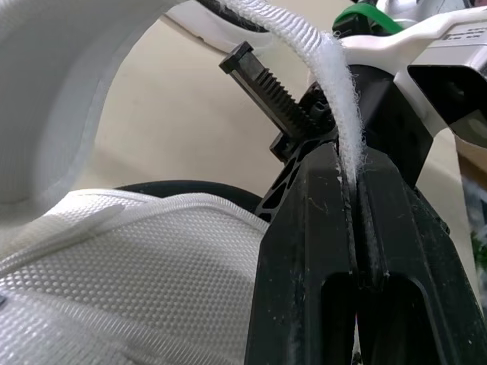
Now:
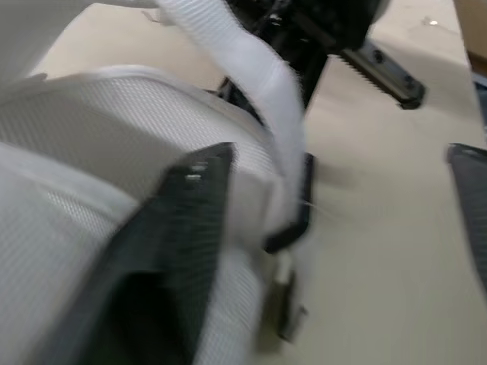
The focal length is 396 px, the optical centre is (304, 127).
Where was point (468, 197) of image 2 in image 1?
on the gripper
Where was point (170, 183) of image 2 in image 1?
on the gripper
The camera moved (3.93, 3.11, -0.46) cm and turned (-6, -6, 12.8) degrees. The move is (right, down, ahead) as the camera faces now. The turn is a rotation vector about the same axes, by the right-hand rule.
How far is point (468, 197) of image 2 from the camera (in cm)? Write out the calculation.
Match in image 1: it moves with the camera, so can't triangulate
Estimated depth ~ 9.2 cm
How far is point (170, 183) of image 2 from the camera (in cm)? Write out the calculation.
Match in image 1: it moves with the camera, so can't triangulate
Estimated depth ~ 7.9 cm
